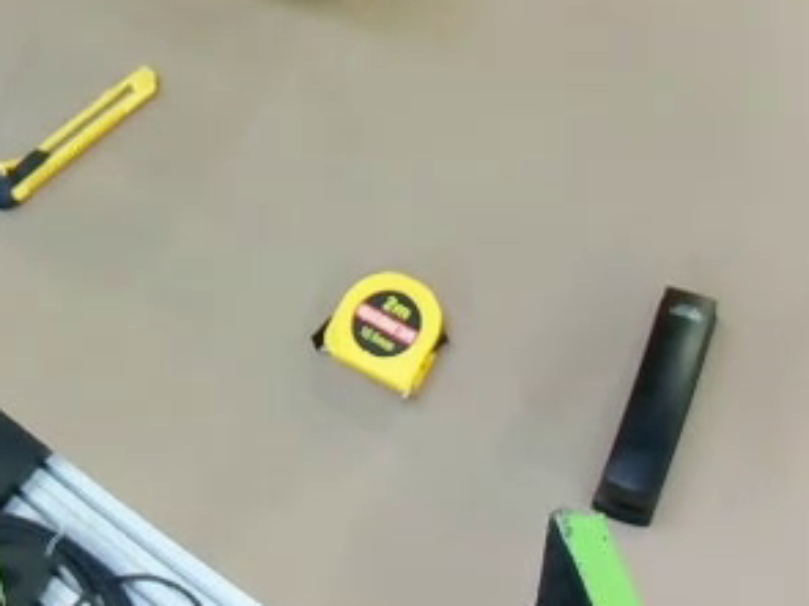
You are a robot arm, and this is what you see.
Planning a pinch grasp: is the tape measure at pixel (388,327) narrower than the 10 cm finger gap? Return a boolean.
True
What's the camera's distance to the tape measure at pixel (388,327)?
Looks like 0.535 m.
